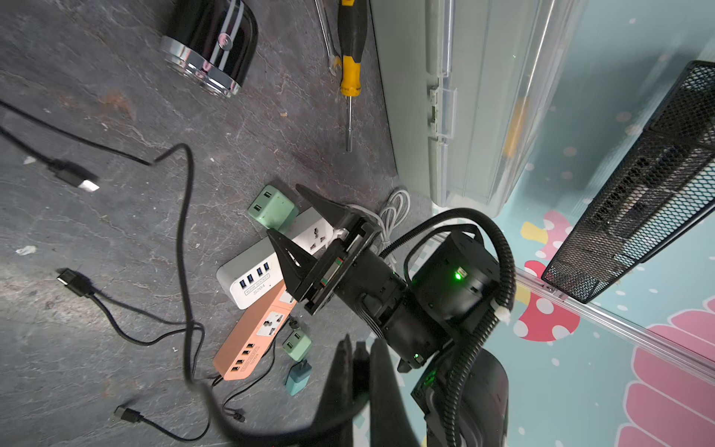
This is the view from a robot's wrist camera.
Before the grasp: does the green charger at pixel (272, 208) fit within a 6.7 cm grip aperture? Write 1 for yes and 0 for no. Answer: 1
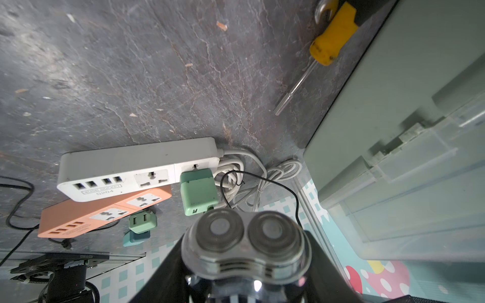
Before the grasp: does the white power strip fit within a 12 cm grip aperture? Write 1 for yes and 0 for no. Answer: 1
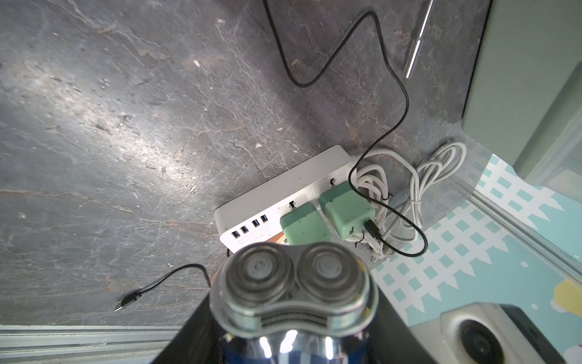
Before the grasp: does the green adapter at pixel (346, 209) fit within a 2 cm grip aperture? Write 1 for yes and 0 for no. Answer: 0
